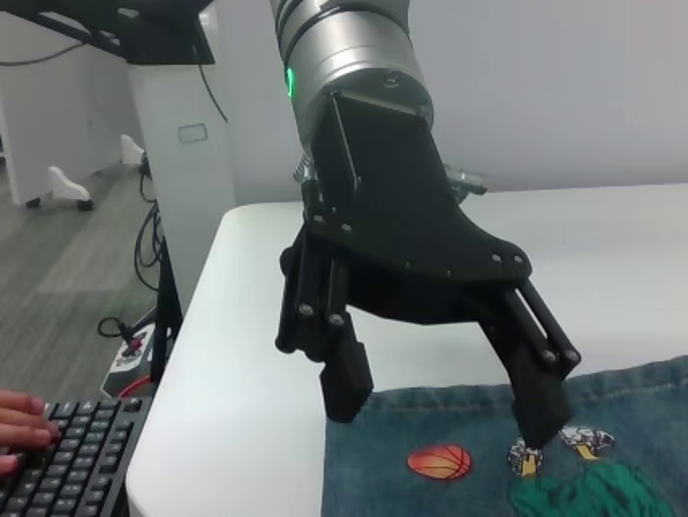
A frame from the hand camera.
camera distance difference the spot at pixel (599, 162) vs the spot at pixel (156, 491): 0.356 m
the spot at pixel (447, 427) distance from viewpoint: 0.461 m
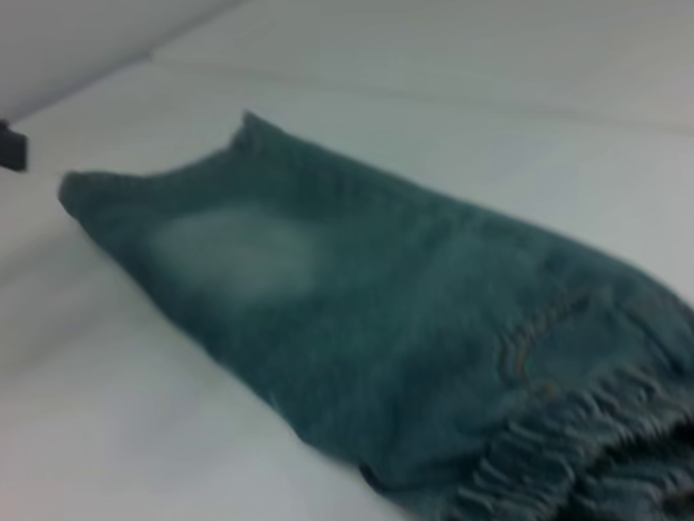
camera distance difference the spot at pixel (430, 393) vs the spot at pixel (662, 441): 0.068 m
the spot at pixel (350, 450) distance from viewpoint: 0.345 m
